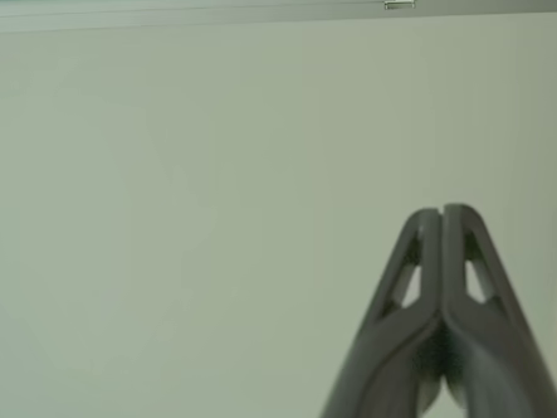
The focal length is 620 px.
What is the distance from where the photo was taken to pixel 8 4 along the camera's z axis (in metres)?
0.703

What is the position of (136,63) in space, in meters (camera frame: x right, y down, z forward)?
(-0.152, -0.162, 0.731)

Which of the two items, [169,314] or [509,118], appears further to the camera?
[169,314]

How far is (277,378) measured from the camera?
3.176ft

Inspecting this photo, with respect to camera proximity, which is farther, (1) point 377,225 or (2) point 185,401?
(2) point 185,401

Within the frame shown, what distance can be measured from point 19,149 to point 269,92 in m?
0.301

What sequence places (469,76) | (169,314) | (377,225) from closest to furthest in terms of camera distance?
1. (469,76)
2. (377,225)
3. (169,314)

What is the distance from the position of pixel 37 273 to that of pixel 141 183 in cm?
20.2

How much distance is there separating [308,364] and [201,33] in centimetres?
50.6

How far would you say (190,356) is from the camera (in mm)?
958

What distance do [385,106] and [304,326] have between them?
0.356 metres

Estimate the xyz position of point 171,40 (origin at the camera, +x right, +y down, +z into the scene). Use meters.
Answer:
(-0.113, -0.185, 0.713)

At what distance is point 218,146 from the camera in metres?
0.777

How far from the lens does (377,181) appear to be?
77.6 centimetres

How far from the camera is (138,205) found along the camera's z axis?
82.9cm

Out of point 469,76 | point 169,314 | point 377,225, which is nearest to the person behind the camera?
point 469,76

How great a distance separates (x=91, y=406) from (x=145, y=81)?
1.751 ft

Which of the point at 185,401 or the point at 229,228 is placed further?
the point at 185,401

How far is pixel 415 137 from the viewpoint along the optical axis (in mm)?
738

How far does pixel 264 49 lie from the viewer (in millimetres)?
708

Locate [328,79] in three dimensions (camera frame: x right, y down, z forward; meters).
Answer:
(0.059, -0.149, 0.716)

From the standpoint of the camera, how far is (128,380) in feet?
3.246

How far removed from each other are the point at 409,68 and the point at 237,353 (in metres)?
0.492
